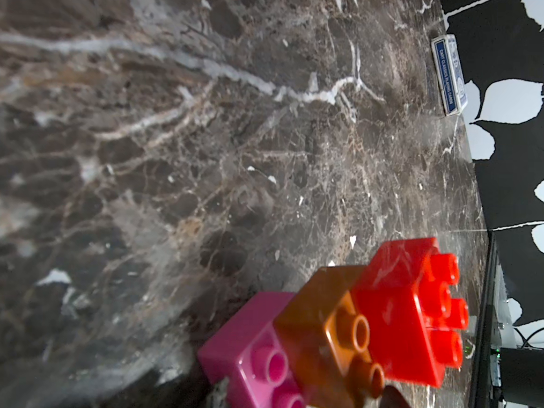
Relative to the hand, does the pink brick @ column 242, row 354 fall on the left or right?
left
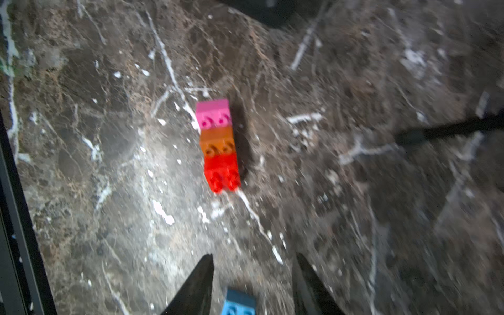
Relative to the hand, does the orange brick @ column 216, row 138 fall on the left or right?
left
